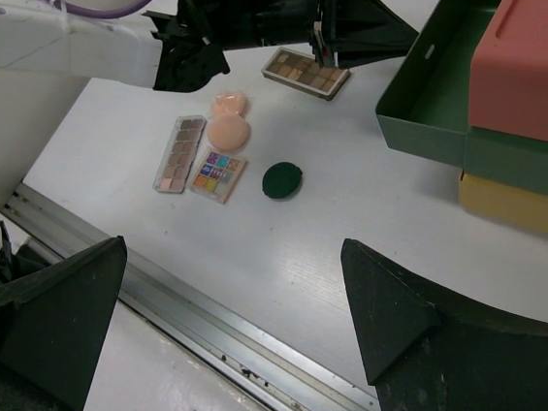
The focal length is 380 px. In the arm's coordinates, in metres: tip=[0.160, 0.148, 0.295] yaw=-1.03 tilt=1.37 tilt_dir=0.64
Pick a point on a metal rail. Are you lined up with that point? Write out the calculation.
Metal rail: pixel (247, 346)
Where the gripper would land, going straight down: (368, 336)
Offset right in the image ≈ -0.132 m
Offset up in the image ≈ -0.002 m
Image right, in the arm's axes = (cos(yaw), sin(yaw)) = (cos(-1.03), sin(-1.03)) = (0.515, -0.857)
Image up, in the arm's axes = (-sin(yaw), cos(yaw)) = (0.857, 0.515)
Move = offset right × image right + offset up × image up = -0.132 × (0.515, -0.857) + (-0.002) × (0.857, 0.515) = (-0.070, 0.112) m
Goal = tip + move = (0.160, 0.148) + (-0.070, 0.112) = (0.090, 0.260) m
Length of the move = √((-0.070)² + 0.112²) = 0.132 m
Lined up (within 0.02 m)? 0.132 ≥ 0.02, so no
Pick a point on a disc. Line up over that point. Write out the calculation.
Disc: pixel (282, 179)
Where the gripper would land, going straight down: (368, 336)
Offset right in the image ≈ -0.078 m
Offset up in the image ≈ 0.194 m
Image right, in the arm's axes = (cos(yaw), sin(yaw)) = (cos(-1.03), sin(-1.03)) = (0.515, -0.857)
Image up, in the arm's axes = (-sin(yaw), cos(yaw)) = (0.857, 0.515)
Move = offset right × image right + offset up × image up = -0.078 × (0.515, -0.857) + 0.194 × (0.857, 0.515) = (0.126, 0.167) m
Goal = tip + move = (0.160, 0.148) + (0.126, 0.167) = (0.286, 0.315) m
Length of the move = √(0.126² + 0.167²) = 0.209 m
Lined up before the move (within 0.02 m)? 0.209 ≥ 0.02, so no
